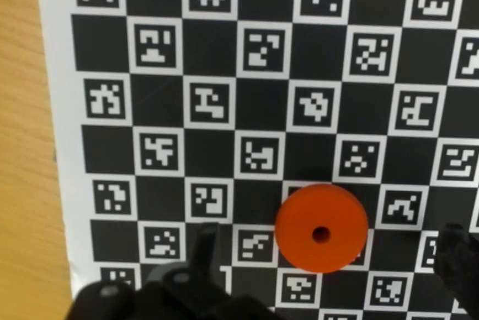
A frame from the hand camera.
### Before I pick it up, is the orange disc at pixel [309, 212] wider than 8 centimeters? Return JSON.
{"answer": false}

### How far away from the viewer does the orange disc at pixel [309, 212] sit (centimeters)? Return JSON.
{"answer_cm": 15.7}

